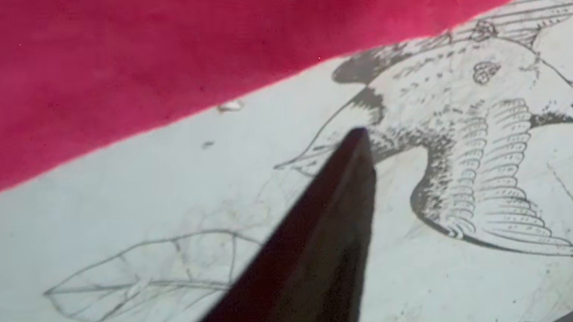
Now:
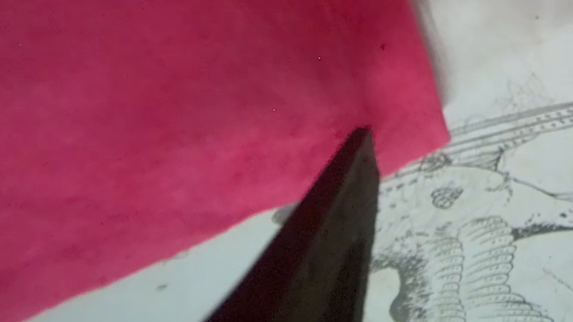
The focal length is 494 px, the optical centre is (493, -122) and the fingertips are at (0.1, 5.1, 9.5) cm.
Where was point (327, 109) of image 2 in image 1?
out of view
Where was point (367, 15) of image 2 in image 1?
out of view
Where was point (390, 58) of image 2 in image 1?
out of view
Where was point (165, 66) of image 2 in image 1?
out of view
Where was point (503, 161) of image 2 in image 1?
[538, 40]
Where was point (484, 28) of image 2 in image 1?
out of view
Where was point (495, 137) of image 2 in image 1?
[536, 13]
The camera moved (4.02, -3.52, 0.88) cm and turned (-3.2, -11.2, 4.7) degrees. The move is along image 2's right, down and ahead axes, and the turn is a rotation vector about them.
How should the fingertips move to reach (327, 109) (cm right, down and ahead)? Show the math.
In image 1: out of view, so can't triangulate
Depth ~ 10.3 cm
Right of the camera ~ -3.5 cm
Down from the camera ~ 4.5 cm
From the fingertips = (right, down, depth) - fingertips = (-3.5, 4.5, 10.3) - (0.1, 5.1, 9.5) = (-3.6, -0.6, 0.8) cm
Between the fingers? maybe
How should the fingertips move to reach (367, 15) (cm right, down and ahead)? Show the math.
In image 1: out of view, so can't triangulate
Depth ~ 9.7 cm
Right of the camera ~ -2.5 cm
Down from the camera ~ 2.5 cm
From the fingertips = (right, down, depth) - fingertips = (-2.5, 2.5, 9.7) - (0.1, 5.1, 9.5) = (-2.6, -2.6, 0.2) cm
Between the fingers? no
